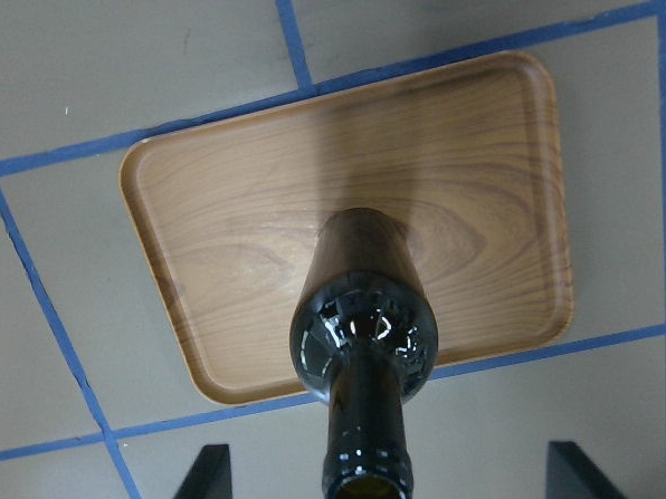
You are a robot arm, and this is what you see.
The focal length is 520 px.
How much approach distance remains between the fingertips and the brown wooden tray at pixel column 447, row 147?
That'd be 22 centimetres.
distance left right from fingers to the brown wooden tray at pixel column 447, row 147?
It's 6 centimetres to the right.
